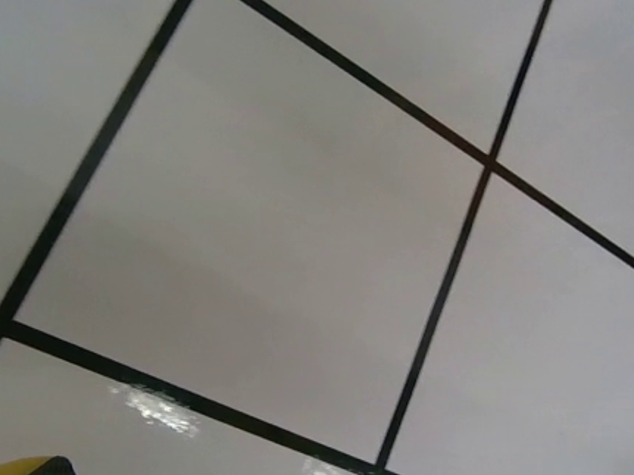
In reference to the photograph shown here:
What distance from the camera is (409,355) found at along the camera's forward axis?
0.163 metres

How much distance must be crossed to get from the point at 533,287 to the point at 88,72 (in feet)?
0.461

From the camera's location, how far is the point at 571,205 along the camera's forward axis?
19.4cm

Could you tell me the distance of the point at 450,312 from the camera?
6.68 inches

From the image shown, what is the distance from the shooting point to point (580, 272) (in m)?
0.192

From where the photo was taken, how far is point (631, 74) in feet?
0.703

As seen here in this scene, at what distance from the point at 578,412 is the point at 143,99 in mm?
162

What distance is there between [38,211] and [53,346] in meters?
0.030

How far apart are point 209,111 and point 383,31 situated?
59mm

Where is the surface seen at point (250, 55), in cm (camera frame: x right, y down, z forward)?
(-1.7, -4.8, 15.7)

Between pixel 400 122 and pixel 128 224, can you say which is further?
pixel 400 122

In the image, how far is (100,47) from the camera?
14.2cm

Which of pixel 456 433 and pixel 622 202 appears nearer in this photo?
pixel 456 433

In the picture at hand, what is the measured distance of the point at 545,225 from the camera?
0.188 m

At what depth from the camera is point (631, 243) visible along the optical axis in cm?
20.3

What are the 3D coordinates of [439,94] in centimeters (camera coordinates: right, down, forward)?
(3.7, -4.3, 17.9)

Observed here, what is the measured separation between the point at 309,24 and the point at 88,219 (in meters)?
0.080

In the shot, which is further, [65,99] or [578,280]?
[578,280]

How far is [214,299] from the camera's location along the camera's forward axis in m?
0.144

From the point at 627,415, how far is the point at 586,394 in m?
0.021

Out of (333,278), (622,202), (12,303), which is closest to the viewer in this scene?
(12,303)

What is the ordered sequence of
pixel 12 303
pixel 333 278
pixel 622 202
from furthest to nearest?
pixel 622 202
pixel 333 278
pixel 12 303

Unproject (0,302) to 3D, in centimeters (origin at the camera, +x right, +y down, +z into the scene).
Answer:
(-6.7, 1.4, 12.7)
